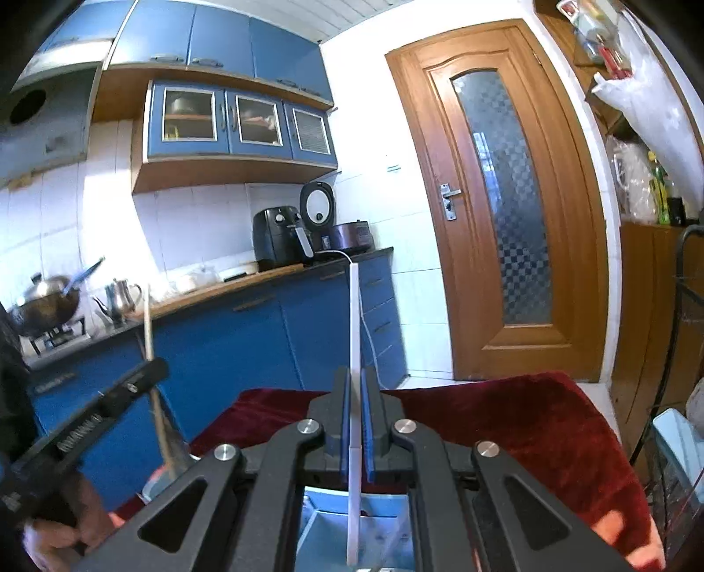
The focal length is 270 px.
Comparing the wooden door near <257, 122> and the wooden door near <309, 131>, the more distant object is the wooden door near <309, 131>.
